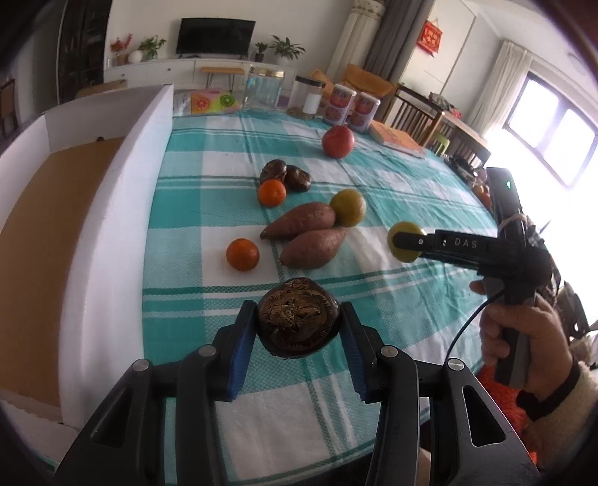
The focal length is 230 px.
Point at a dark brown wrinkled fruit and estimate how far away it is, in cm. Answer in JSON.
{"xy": [298, 322], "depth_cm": 9.6}
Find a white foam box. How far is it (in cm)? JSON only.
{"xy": [123, 209], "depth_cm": 13.6}
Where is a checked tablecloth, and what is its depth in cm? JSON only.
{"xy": [392, 299], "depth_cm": 25.0}
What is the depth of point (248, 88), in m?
0.455
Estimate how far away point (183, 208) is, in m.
0.252
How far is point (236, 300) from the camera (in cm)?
20.3
